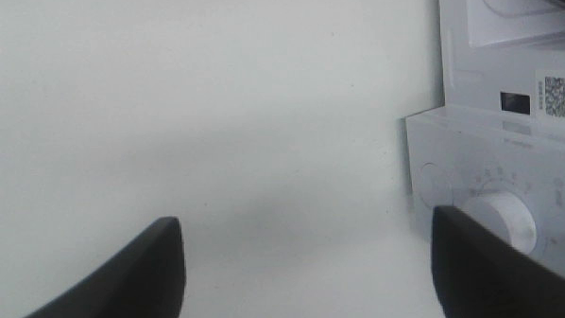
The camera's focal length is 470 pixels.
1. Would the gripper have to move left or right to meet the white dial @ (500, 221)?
My answer: right.
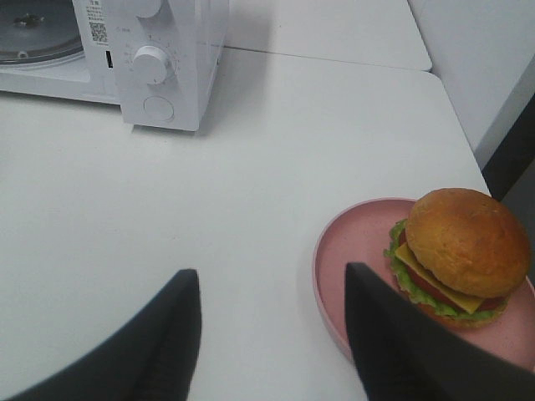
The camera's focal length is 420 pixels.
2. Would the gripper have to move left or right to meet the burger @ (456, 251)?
My answer: right.
